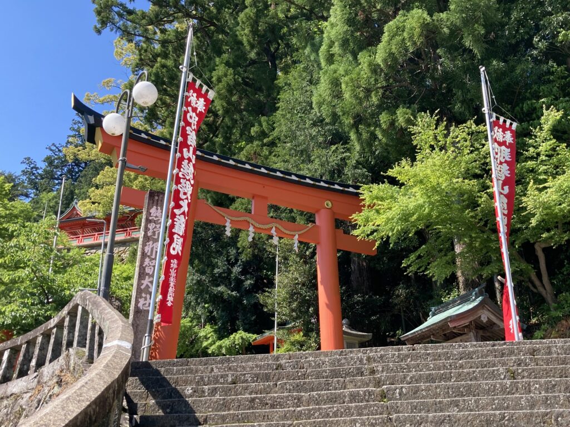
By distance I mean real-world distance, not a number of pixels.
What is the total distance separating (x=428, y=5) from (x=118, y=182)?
1117cm

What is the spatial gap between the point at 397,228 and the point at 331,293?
9.52ft

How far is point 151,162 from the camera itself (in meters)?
12.3

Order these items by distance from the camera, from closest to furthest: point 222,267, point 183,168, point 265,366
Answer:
point 265,366
point 183,168
point 222,267

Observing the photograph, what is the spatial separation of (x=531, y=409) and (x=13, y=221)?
1512 centimetres

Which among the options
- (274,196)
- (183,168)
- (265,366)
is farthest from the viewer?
(274,196)

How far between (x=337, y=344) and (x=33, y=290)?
7046 mm

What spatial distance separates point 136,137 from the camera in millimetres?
11992

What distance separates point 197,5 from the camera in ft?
74.7

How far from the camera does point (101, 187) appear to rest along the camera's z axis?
29.6 m

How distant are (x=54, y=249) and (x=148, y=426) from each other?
32.0 ft

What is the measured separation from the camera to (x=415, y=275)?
1775 cm

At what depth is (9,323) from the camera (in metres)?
11.2

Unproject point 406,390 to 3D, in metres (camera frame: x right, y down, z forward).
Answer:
(1.07, 1.56, 4.79)

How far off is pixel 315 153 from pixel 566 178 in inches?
324

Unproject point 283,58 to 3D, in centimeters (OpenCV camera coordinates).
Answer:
(-9, -701, 2456)

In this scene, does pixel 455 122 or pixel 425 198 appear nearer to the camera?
pixel 425 198

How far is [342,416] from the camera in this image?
14.7 ft

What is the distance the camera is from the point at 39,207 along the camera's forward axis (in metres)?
40.7

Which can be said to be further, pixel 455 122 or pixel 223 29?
pixel 223 29

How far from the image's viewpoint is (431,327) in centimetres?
1080

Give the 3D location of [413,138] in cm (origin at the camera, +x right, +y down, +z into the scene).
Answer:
(324, -191, 1373)

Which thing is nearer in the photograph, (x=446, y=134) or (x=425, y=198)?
(x=425, y=198)
